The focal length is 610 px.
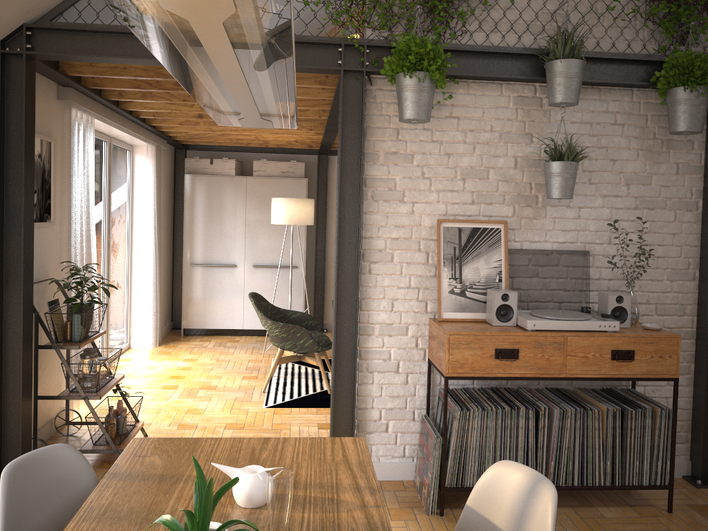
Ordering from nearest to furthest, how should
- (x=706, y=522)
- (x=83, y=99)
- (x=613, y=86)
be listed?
(x=706, y=522) → (x=613, y=86) → (x=83, y=99)

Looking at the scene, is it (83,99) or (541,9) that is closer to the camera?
(541,9)

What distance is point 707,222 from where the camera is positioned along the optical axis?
12.0 feet

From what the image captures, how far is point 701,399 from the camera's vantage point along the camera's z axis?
367 centimetres

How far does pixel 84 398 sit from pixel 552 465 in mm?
2684

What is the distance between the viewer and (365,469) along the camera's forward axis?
1.89 m

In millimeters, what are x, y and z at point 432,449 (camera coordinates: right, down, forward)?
(410, 1100, 3204)

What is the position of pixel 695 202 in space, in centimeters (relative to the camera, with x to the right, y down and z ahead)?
(206, -22, 370)

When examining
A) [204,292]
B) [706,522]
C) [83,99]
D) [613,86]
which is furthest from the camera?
[204,292]

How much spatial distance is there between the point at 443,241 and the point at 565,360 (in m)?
0.92

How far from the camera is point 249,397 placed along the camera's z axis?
5.14m

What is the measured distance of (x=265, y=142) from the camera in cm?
724

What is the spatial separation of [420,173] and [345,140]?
0.47 m

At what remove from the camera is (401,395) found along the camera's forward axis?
359 centimetres

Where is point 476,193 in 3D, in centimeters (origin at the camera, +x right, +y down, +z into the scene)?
(71, -27, 359)

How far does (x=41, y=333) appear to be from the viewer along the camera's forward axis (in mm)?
3953

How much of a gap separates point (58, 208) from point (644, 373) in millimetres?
3789

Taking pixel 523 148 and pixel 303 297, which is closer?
pixel 523 148

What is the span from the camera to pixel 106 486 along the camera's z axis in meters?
1.72

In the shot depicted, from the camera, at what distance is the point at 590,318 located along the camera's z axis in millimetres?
3309

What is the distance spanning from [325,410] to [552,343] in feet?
7.33

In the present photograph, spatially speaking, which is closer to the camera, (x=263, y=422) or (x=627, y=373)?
(x=627, y=373)

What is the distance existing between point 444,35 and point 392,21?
0.31m
